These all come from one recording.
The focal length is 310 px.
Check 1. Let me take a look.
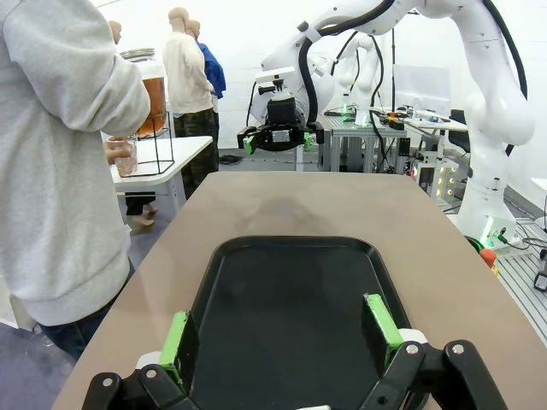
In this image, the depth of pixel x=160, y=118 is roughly 83.5 cm.
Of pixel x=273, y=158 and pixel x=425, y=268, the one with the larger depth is pixel x=273, y=158.
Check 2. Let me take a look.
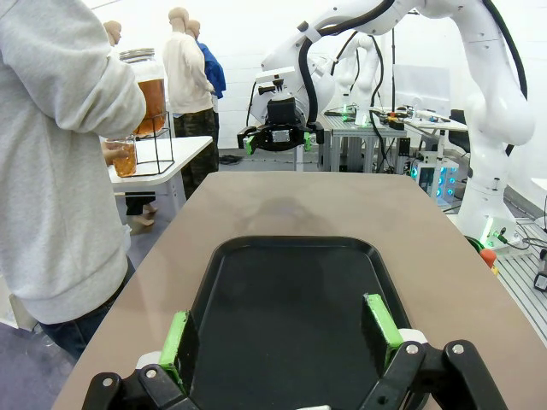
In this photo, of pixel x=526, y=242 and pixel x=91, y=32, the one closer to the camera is pixel x=91, y=32.
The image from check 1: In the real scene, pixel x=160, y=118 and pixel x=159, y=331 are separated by 69.3 cm, point to point.
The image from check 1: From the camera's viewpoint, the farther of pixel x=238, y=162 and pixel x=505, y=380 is pixel x=238, y=162.
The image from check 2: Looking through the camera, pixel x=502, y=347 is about 30.3 cm away.
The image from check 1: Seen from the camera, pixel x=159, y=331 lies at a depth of 34.8 cm.
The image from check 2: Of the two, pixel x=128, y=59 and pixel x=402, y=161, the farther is pixel x=402, y=161.
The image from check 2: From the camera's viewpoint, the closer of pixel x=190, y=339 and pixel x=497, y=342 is pixel x=190, y=339.
